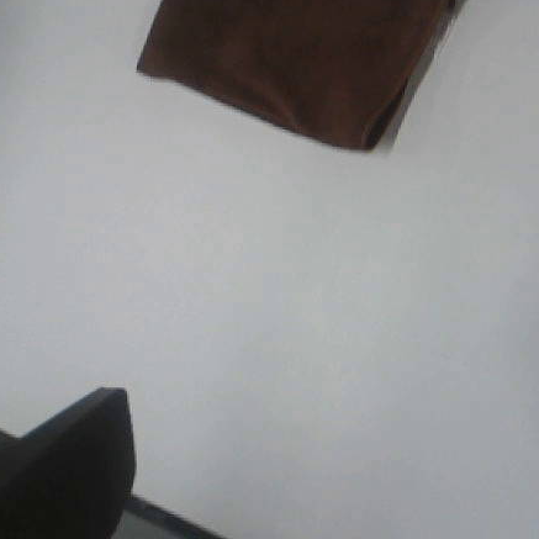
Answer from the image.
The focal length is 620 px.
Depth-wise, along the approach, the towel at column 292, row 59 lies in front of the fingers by 0.29 m.
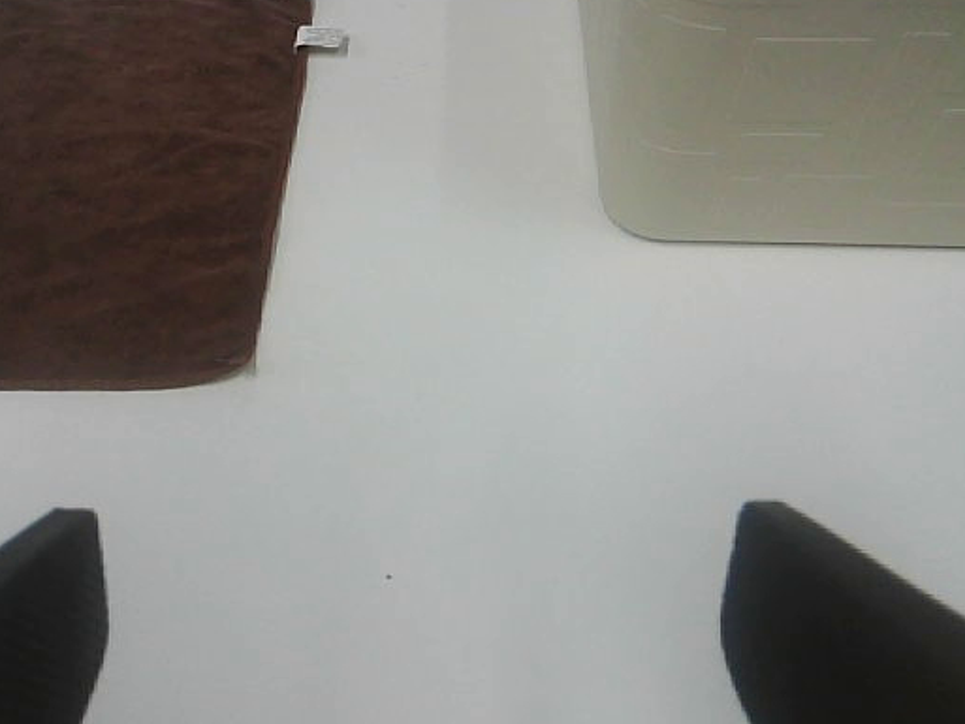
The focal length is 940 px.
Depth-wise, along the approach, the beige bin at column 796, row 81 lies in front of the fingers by 0.31 m.
